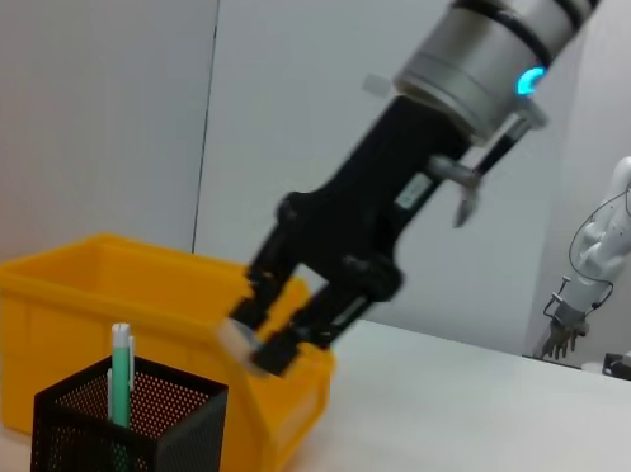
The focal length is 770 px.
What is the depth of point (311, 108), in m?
0.90
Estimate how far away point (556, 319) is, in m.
2.09
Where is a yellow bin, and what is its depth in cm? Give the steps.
Pixel: (64, 296)
Edge pixels: (0, 306), (322, 410)
Size in the image = √((322 - 0)² + (410 - 306)²) = 338 px
Real size ≈ 24.2 cm
Distance from the camera = focal length × real size / size in the image = 770 × 24.2 / 338 = 55.1 cm
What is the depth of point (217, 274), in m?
0.61
